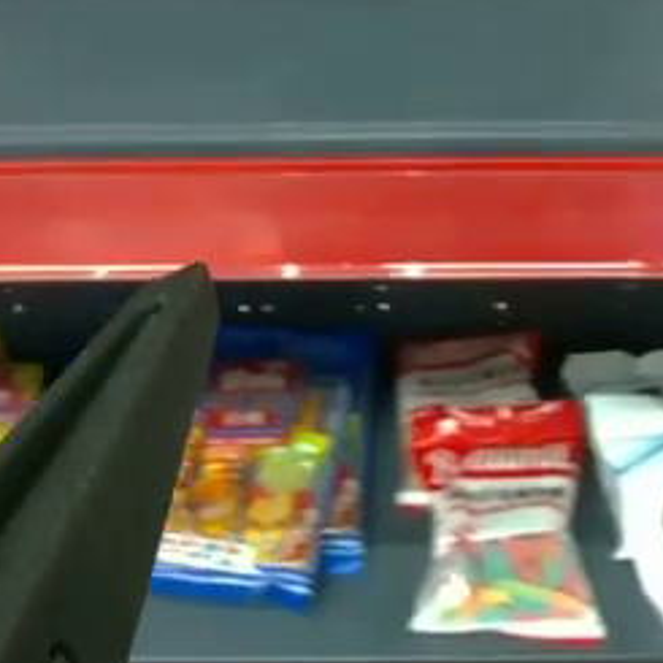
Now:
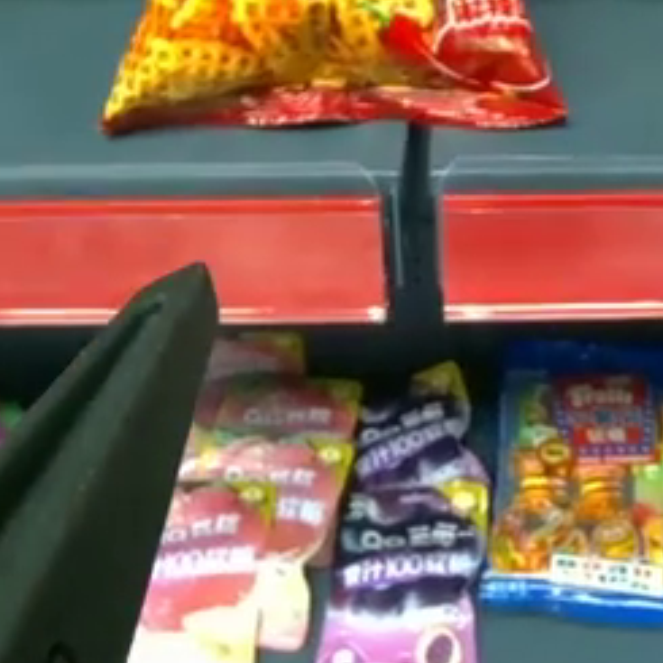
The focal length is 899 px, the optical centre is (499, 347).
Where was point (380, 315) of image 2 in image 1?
out of view
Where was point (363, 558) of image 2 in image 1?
out of view
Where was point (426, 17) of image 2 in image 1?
out of view
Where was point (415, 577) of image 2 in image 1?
hidden
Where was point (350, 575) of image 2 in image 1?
out of view
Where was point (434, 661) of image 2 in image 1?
hidden
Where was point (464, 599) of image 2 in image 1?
hidden
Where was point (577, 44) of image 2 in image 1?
out of view
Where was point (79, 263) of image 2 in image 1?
out of view
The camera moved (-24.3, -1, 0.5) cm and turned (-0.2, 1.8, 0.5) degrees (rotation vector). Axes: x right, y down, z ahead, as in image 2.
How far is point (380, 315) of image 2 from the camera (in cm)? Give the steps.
Match in image 1: out of view, so can't triangulate
Depth ≈ 24.6 cm
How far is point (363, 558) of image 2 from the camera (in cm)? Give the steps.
Match in image 1: out of view, so can't triangulate
Depth ≈ 52.4 cm
